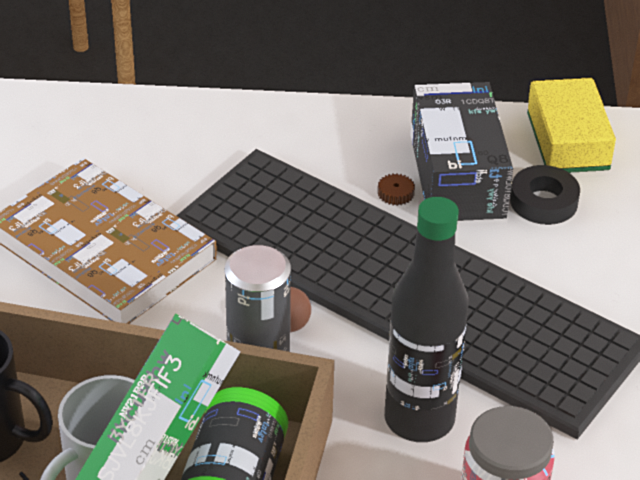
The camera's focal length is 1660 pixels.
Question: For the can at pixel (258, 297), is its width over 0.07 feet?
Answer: yes

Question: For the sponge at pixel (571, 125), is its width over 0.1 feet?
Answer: yes

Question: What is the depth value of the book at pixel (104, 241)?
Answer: ~4.9 feet

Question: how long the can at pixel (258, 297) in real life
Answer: ~0.3 feet

